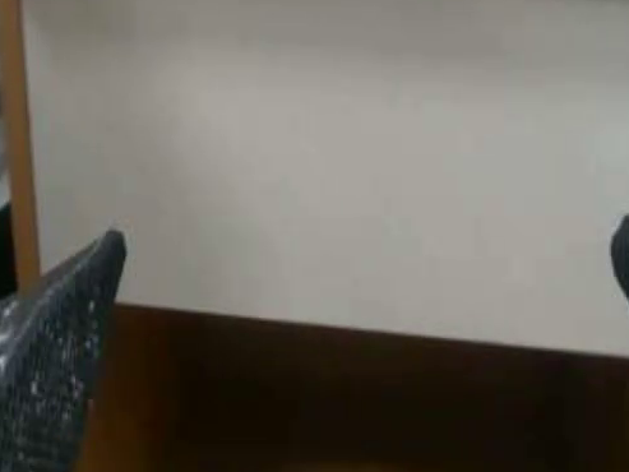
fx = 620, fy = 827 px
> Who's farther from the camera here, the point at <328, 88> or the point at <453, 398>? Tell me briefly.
the point at <453, 398>
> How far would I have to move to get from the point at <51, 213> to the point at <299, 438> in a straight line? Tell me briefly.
roughly 34.1 cm
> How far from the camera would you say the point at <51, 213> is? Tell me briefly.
Looks like 32.4 cm.
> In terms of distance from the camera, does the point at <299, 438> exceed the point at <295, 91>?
Yep.
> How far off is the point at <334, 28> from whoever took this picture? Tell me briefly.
Looks like 28.3 cm.
